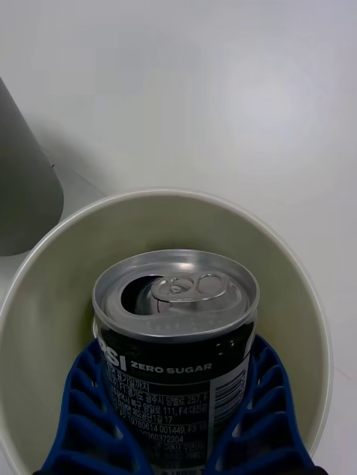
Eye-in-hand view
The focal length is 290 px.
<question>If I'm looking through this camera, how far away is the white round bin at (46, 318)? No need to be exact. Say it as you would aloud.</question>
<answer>nine inches</answer>
